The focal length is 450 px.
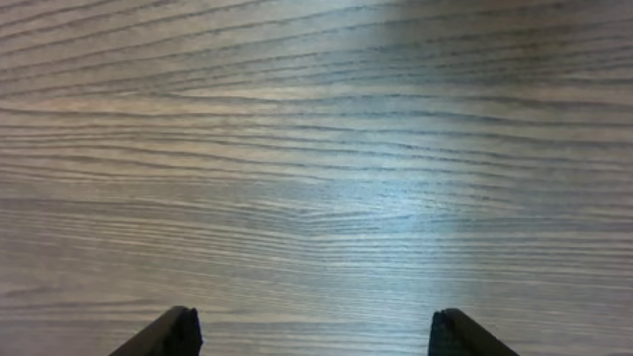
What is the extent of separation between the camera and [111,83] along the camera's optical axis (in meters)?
0.24

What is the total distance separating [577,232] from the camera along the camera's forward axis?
0.22 meters

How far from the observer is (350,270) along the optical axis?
269mm

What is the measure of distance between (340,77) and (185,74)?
7.8 centimetres

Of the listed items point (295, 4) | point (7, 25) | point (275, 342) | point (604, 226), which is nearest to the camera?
point (295, 4)

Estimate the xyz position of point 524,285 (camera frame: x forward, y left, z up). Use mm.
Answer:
(242, -111, -57)

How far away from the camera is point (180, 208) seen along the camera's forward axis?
27.6 centimetres

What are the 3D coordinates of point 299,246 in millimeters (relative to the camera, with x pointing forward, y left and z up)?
(268, 10, -40)

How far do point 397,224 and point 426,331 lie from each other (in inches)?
3.37

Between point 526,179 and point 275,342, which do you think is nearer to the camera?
point 526,179

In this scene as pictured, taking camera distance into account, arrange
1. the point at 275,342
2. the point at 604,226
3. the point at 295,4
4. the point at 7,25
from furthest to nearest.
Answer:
1. the point at 275,342
2. the point at 7,25
3. the point at 604,226
4. the point at 295,4

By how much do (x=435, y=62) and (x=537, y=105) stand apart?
0.05 metres

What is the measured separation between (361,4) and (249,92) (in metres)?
0.07

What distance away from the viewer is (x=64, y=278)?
355 mm

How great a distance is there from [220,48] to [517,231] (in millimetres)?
169

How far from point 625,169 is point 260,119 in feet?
0.54

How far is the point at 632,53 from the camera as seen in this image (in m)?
0.17

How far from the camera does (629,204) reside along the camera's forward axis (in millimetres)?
202

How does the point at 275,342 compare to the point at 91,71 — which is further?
the point at 275,342

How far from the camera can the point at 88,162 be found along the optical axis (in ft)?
0.90

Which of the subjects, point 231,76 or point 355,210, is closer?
point 231,76

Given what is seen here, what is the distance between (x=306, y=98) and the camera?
0.696 feet

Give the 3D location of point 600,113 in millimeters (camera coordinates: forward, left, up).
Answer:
(183, -115, 26)
